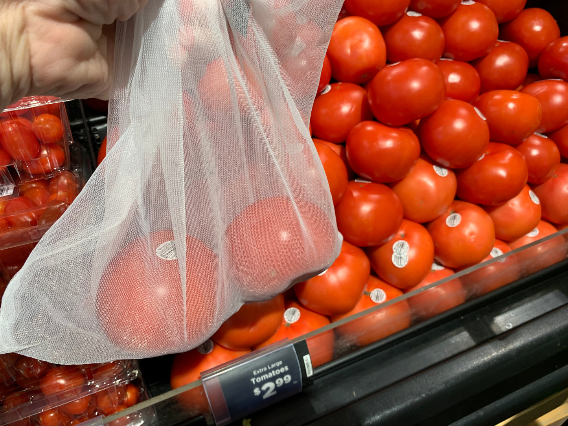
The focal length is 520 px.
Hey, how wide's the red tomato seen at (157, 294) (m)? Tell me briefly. About 0.08 metres across.
